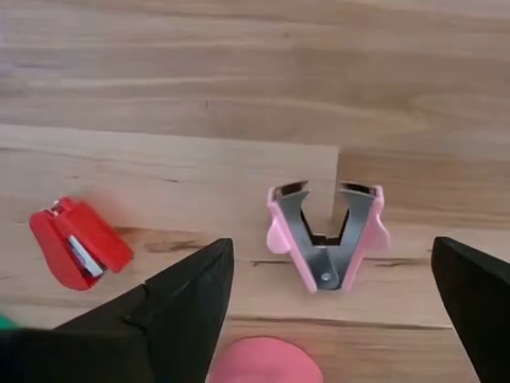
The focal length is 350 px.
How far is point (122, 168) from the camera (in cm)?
14.9
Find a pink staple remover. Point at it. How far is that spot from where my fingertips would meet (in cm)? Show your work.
Where the fingertips would meet: pixel (339, 251), depth ≈ 10.9 cm
Pink staple remover: pixel (326, 256), depth ≈ 14.3 cm
Ahead = object depth - fingertip depth = 14.3 - 10.9 = 3.4 cm
Right of the fingertips ≈ -0.2 cm
Down from the fingertips ≈ 0.8 cm
Distance = sqrt(ahead^2 + right^2 + down^2) = sqrt(3.4^2 + (-0.2)^2 + 0.8^2) = 3.5 cm
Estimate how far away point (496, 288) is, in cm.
7.7
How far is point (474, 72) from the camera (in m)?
0.127
